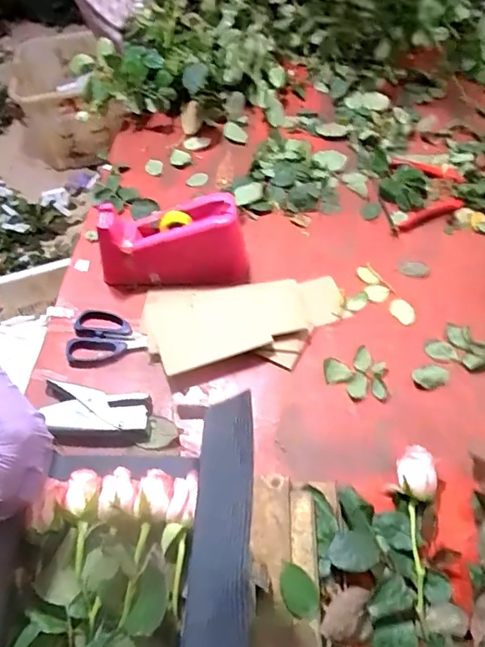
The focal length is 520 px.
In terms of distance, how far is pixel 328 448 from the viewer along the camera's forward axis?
1.908 feet

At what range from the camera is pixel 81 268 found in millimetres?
759

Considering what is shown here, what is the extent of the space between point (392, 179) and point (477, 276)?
0.215 meters

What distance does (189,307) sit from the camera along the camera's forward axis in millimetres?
697

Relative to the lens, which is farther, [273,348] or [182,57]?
[182,57]

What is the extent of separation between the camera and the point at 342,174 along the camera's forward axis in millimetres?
842

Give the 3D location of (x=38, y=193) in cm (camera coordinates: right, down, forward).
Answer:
(-75.5, -48.3, 192.4)

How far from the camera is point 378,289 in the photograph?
71.8 centimetres

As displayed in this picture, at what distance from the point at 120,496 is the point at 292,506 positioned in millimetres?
180

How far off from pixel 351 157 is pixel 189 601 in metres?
0.747

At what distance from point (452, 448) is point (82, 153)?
6.073 ft

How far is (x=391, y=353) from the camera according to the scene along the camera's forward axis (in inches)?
25.74

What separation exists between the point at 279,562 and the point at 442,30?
101.5 centimetres

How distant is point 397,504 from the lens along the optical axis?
53.9 cm

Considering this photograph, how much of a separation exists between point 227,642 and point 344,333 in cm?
42.5

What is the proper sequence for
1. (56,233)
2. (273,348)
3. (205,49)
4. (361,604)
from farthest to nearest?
(56,233) > (205,49) > (273,348) > (361,604)

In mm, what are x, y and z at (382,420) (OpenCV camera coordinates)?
(161, 112, 599)

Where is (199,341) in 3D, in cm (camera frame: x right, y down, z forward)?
(-5.5, 2.3, 66.4)

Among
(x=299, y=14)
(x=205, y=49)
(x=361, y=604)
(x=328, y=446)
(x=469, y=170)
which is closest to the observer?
(x=361, y=604)

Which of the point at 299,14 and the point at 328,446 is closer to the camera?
the point at 328,446

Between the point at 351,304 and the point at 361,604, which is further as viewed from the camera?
the point at 351,304

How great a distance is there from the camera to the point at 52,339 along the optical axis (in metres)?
0.688

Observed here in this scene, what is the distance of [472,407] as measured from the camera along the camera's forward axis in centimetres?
60.2
